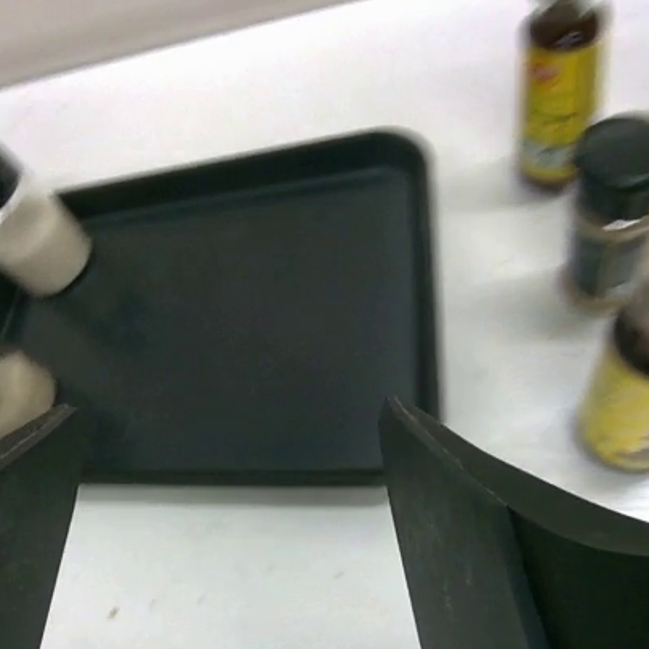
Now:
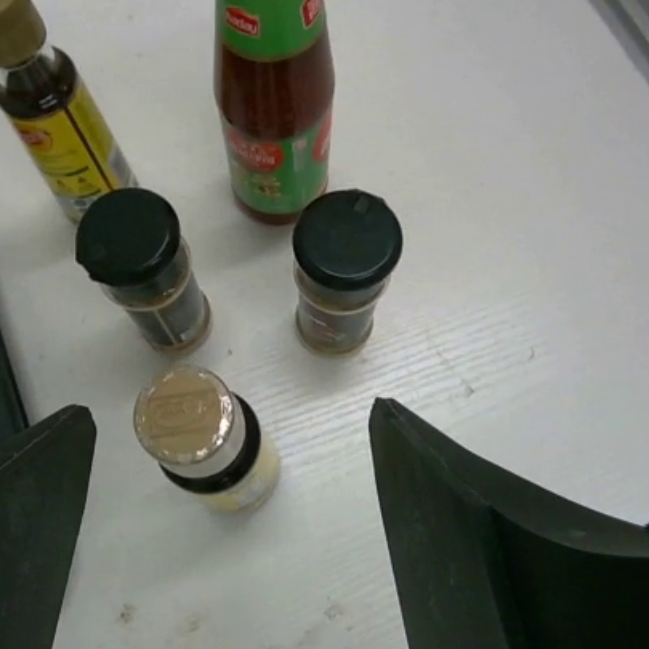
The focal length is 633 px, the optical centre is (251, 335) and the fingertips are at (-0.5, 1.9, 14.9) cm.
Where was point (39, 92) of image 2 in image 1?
[569, 27]
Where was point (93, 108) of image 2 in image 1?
[605, 62]
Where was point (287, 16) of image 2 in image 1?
out of view
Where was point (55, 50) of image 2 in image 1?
out of view
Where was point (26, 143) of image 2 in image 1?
[528, 82]
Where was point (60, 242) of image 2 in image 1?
[504, 192]
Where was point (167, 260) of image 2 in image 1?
out of view
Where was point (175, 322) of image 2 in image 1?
[614, 269]
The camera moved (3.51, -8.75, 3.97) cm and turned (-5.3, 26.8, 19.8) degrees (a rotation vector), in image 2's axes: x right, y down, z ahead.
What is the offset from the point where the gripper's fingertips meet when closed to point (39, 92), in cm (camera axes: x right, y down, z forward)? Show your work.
Same point in image 1: (569, 27)
Lens distortion: small
Corrected for the turn = (569, 27) rotated by (5.3, -26.8, -19.8) degrees = (136, -61)
Parallax in y = -61 - 92 = -153 px
Pixels from centre = -61 - 335 = -396 px
Depth = (focal length × move down - pixels from centre × move ahead) / parallax = (633 × (-8.75) - (-396) × 3.97) / (-153) = (-5538.75 - (-1572.12)) / (-153) = -3966.63 / (-153) = 25.9 cm
Right of the camera ≈ -8.8 cm
Down from the camera ≈ -10.1 cm
From the fingertips = (right, down, depth) - fingertips = (-8.8, -10.1, 25.9) - (-0.5, 1.9, 14.9) = (-8.3, -12.0, 11.0) cm
Between the fingers? no
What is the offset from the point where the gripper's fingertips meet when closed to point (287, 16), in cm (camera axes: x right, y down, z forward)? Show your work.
Same point in image 1: out of view, so can't triangulate
Depth by eye ≈ 21.8 cm
Right of the camera = (x - centre x) × depth / focal length = (287 - 251) × 21.8 / 633 = 1.2 cm
Down from the camera = (y - centre y) × depth / focal length = (16 - 335) × 21.8 / 633 = -11.0 cm
From the fingertips = (right, down, depth) - fingertips = (1.2, -11.0, 21.8) - (-0.5, 1.9, 14.9) = (1.7, -12.9, 6.9) cm
Between the fingers? no
